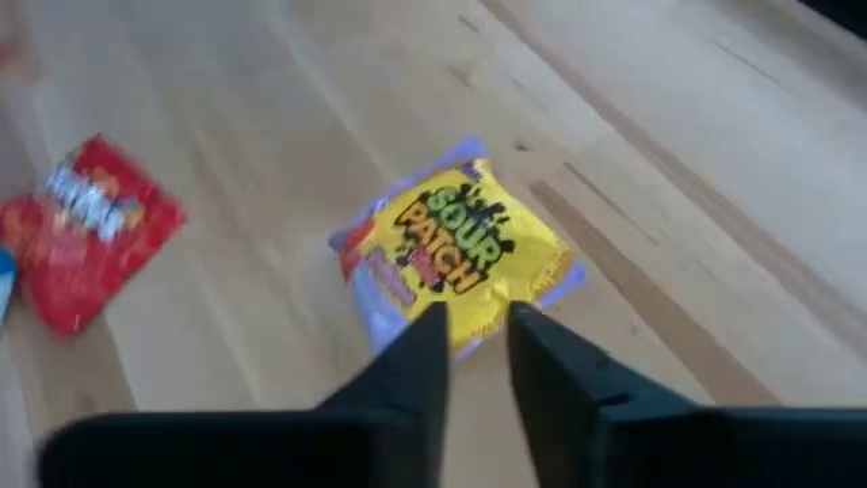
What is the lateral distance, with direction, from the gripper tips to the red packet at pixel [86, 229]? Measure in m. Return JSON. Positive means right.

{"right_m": -0.172}

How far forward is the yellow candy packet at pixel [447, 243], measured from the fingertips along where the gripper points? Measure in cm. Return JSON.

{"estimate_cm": 5.0}

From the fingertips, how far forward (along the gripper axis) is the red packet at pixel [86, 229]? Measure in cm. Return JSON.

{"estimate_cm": 9.0}

